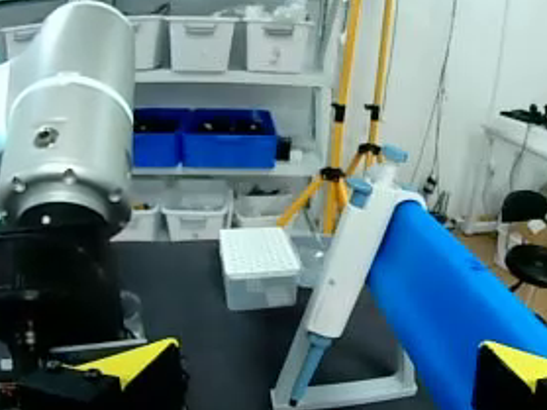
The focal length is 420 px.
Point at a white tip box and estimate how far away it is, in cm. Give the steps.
Position in the image: (261, 265)
Opposite edges: (223, 271), (301, 265)
Size in pixels = sqrt((301 - 223)**2 + (271 - 265)**2) = 78 px
Physical size ~ 10.8 cm
Depth = focal length * physical size / size in pixels = 420 * 10.8 / 78 = 58.2 cm
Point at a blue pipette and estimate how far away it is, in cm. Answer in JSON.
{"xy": [355, 257], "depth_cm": 28.0}
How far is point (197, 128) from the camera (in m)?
2.000
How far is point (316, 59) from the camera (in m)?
2.135
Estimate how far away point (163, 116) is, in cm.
208.6
